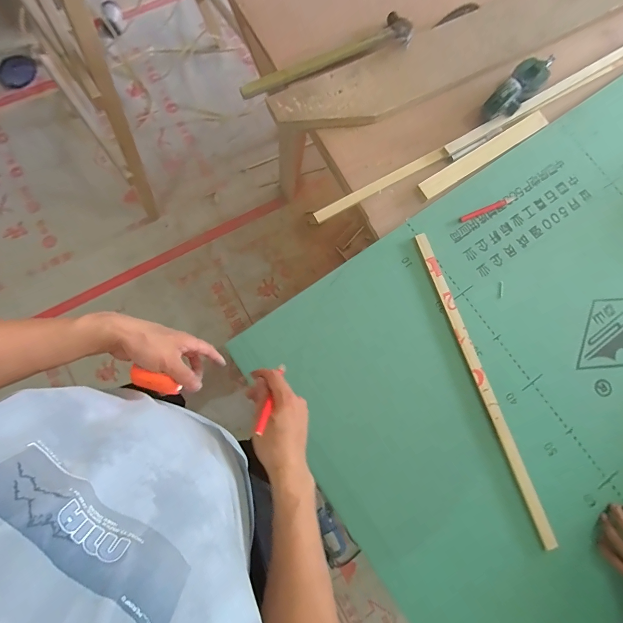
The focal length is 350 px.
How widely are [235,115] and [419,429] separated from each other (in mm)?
1506

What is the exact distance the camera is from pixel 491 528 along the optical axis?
57.0 centimetres

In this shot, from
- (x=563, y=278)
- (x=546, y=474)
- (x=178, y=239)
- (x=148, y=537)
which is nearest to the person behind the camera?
(x=148, y=537)

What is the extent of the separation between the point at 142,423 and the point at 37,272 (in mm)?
1261

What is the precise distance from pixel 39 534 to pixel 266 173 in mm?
1472

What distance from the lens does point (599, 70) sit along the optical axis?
0.739m

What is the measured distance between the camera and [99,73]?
0.864 m

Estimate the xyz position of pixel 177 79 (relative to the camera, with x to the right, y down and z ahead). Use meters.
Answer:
(-0.603, -1.047, 1.560)

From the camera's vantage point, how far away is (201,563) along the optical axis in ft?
0.869

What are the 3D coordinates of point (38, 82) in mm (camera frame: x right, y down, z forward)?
(-1134, -951, 1437)

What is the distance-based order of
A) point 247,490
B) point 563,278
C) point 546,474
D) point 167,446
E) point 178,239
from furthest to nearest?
1. point 178,239
2. point 563,278
3. point 546,474
4. point 247,490
5. point 167,446

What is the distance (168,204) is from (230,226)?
26.8cm

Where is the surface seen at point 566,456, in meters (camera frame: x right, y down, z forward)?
(0.437, 0.249, 0.593)

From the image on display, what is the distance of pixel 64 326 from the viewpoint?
1.278ft

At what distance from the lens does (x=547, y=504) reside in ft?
1.924

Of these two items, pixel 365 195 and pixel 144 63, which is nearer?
pixel 365 195

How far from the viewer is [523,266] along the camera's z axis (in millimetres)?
655

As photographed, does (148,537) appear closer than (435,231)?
Yes

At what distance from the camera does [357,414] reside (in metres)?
0.712

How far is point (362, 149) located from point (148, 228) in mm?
1029

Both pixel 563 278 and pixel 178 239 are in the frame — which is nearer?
pixel 563 278

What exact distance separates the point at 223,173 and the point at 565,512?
1.512m

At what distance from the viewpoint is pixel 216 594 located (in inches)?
10.15
